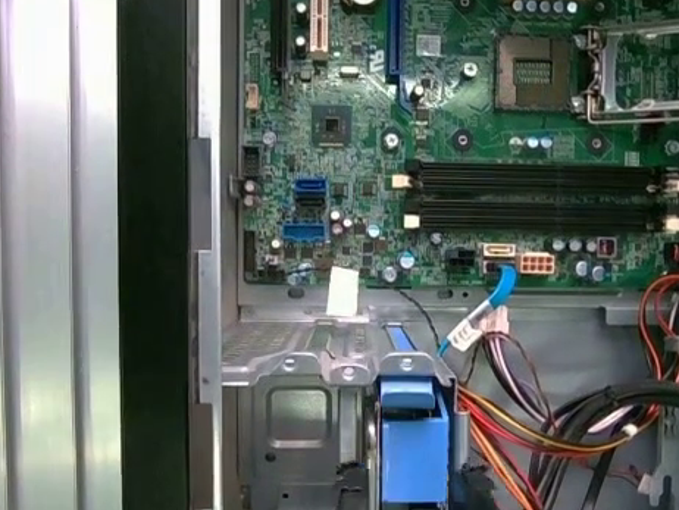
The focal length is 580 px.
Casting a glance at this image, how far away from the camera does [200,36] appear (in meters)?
0.166

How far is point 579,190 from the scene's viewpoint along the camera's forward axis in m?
0.309

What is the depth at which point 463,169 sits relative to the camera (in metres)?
0.310

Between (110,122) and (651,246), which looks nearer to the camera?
(651,246)

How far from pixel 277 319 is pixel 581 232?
6.83 inches

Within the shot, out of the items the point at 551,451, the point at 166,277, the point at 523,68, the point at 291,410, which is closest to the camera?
the point at 166,277

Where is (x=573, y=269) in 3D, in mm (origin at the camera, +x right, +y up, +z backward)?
(129, -8, -311)

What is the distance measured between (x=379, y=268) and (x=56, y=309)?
187mm

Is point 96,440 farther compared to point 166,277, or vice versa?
point 96,440

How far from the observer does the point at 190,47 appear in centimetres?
16.3

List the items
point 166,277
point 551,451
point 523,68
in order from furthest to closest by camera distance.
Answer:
point 523,68 > point 551,451 > point 166,277

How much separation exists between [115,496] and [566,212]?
0.305 meters

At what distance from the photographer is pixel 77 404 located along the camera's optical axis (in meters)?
0.342

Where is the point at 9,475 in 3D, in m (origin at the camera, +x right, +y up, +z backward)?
(-0.192, -0.128, -0.344)

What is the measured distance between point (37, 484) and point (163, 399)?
0.239 m

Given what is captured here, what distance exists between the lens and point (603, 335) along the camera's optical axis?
1.070 feet

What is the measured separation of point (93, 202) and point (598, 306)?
0.295 m

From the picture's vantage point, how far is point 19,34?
13.30 inches

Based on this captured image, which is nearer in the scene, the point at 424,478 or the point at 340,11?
the point at 424,478

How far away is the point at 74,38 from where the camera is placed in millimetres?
337

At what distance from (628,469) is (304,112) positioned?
10.95 inches

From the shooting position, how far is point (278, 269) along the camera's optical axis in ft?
1.033

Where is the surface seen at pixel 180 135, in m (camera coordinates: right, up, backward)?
(-0.043, 0.032, -0.163)
